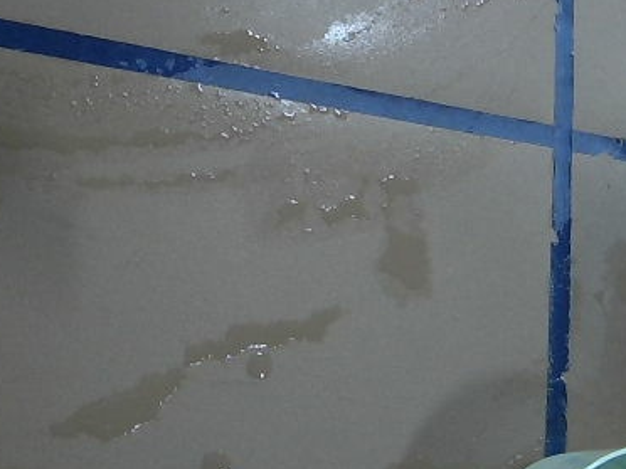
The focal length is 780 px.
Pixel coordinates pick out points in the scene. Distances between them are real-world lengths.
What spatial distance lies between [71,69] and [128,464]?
137mm

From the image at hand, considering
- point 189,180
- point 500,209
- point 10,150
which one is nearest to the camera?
point 10,150

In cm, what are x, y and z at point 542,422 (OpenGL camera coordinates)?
(9.3, -7.7, -33.5)

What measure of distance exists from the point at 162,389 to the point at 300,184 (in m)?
0.09

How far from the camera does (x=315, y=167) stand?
0.30 metres

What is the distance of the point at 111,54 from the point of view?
10.68 inches

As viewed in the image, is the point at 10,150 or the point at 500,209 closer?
the point at 10,150

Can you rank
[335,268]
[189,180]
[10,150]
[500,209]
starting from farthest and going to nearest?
1. [500,209]
2. [335,268]
3. [189,180]
4. [10,150]

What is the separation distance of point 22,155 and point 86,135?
2.3 cm

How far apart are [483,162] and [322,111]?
75 mm

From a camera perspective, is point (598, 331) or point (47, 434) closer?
point (47, 434)

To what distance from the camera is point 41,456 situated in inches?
10.02

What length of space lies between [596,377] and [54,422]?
0.22 meters

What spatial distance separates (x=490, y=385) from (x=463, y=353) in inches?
0.69

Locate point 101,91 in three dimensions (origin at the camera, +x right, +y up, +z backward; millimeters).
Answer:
(-74, 50, -269)

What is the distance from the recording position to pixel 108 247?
26.7cm

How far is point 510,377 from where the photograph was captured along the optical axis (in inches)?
12.98

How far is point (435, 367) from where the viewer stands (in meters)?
0.32

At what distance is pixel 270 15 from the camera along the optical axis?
0.976ft

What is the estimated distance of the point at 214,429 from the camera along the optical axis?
10.97 inches

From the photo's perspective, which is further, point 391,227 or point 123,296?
point 391,227

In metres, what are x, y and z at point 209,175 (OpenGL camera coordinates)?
(-0.038, 0.021, -0.283)

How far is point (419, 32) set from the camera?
32.4 cm
